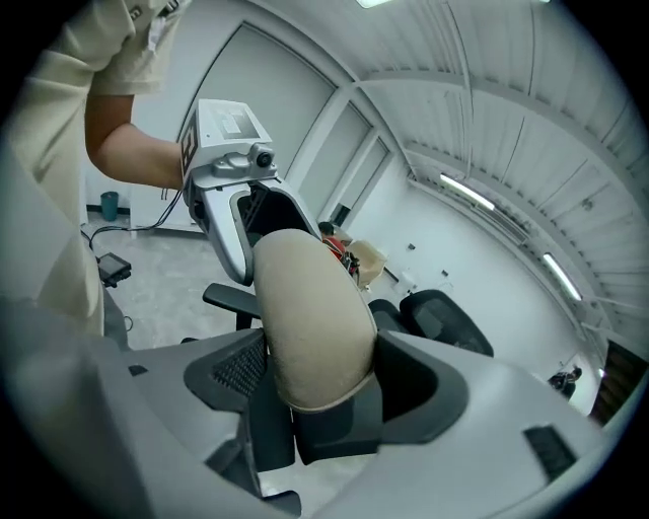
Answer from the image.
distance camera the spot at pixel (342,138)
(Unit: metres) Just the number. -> 2.27
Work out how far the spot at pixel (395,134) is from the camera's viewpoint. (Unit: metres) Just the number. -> 2.33
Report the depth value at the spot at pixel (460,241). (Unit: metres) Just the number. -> 3.08
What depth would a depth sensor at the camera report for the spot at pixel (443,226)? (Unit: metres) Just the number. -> 3.37
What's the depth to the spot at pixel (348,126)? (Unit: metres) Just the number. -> 2.16
